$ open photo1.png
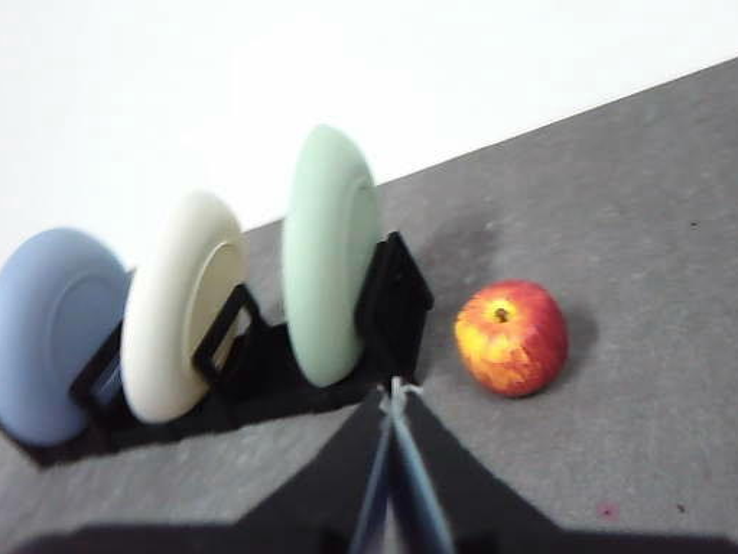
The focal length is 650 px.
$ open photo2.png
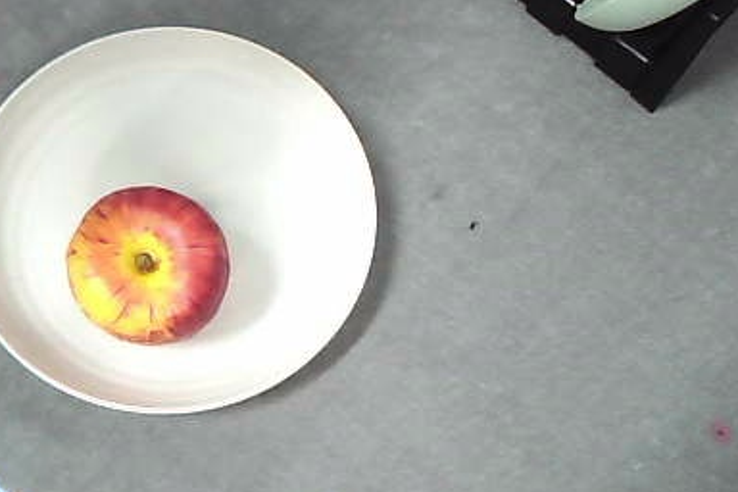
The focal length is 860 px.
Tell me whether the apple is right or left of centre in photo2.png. left
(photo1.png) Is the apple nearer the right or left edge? right
